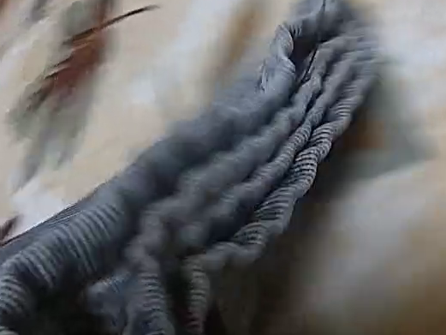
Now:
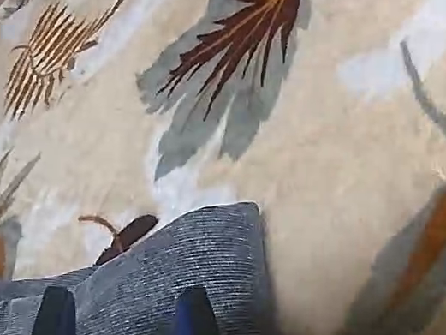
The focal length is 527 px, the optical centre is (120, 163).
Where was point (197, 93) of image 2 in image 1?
[42, 122]
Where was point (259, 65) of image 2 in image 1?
[80, 95]
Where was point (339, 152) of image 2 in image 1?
[118, 151]
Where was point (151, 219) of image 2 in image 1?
[14, 221]
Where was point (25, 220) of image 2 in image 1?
out of view
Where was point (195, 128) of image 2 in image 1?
[40, 149]
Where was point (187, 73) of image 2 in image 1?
[36, 107]
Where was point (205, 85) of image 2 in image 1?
[47, 115]
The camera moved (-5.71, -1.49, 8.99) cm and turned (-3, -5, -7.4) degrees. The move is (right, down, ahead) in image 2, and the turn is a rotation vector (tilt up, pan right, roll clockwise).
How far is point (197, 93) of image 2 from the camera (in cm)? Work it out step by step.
Match in image 1: (42, 122)
Lens distortion: small
Corrected for the turn = (42, 122) rotated by (3, 5, 7.4) degrees = (96, 88)
Shift in x = 96 − 197 = -101 px
Pixels from centre = 96 − 120 = -24 px
Depth = (focal length × move right − pixels from centre × move ahead) / shift = (527 × (-5.71) − (-24) × 8.99) / (-101) = (-3009.17 − (-215.76)) / (-101) = -2793.41 / (-101) = 27.7 cm
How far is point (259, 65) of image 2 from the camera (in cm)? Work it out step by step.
Match in image 1: (80, 95)
Lens distortion: too large to triangulate
Estimated depth ≈ 24.7 cm
